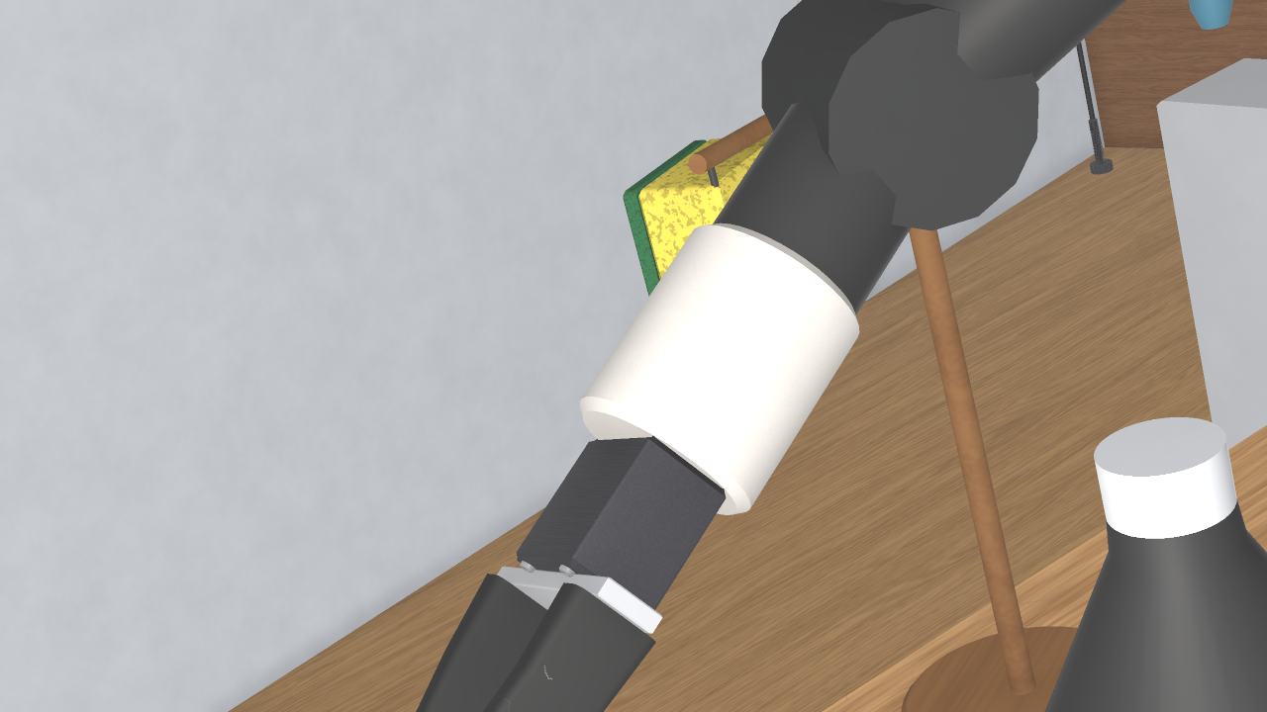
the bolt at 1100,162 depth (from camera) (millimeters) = 932
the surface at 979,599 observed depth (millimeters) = 2969
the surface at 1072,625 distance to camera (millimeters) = 1051
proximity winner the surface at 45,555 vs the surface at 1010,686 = surface at 1010,686
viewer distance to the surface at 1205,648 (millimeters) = 493
